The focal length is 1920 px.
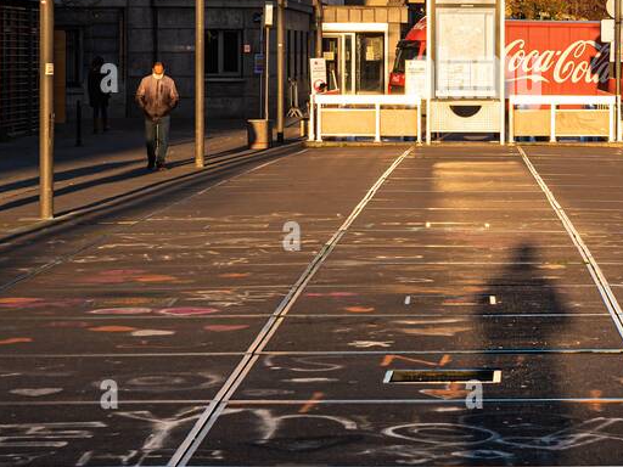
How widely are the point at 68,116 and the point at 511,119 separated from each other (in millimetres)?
18100

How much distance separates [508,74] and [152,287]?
34.4 meters

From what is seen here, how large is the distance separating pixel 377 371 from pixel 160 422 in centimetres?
185

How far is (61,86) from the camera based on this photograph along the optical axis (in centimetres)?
5507

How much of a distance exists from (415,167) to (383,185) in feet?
18.2

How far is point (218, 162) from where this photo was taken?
118 feet

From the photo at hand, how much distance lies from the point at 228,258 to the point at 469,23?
2780 cm

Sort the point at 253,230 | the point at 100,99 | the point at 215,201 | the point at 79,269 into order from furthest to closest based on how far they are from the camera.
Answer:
the point at 100,99, the point at 215,201, the point at 253,230, the point at 79,269

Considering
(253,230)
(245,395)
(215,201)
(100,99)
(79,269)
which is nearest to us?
(245,395)

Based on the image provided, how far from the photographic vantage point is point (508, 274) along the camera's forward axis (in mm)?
16144

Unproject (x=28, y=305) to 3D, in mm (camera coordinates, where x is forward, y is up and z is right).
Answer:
(14257, -523, -2055)

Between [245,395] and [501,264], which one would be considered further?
[501,264]

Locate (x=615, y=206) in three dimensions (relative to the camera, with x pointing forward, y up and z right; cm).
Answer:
(2429, 34, 387)

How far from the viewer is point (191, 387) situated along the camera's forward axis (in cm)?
1053

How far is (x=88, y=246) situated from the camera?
18.9 meters

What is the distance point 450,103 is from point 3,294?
30.5 m

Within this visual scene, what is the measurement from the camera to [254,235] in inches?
790

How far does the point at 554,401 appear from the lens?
985 centimetres

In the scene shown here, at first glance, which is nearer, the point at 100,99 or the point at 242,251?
the point at 242,251

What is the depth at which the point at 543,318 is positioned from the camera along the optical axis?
13.3m

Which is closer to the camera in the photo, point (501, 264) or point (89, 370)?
point (89, 370)

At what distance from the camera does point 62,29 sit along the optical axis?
63797 millimetres

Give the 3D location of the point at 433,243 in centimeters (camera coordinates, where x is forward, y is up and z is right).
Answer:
(1893, -10, 121)
